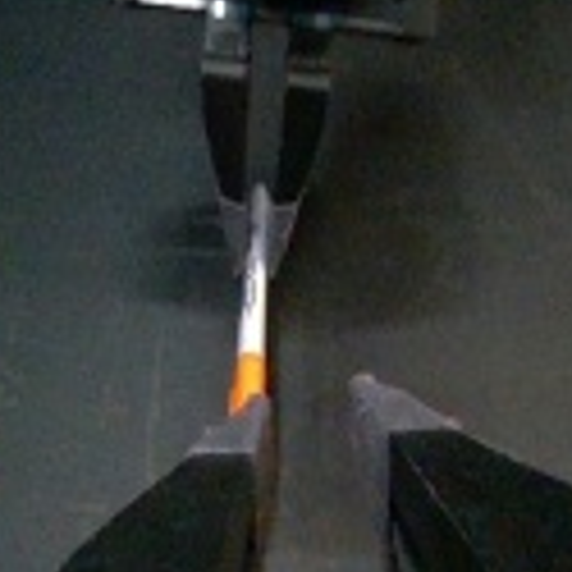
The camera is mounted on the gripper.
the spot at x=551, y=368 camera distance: 32.1 centimeters
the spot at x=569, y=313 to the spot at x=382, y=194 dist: 10.3 centimeters
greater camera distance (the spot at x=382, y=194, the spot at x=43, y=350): the spot at x=382, y=194
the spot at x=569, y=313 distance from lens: 33.5 centimeters
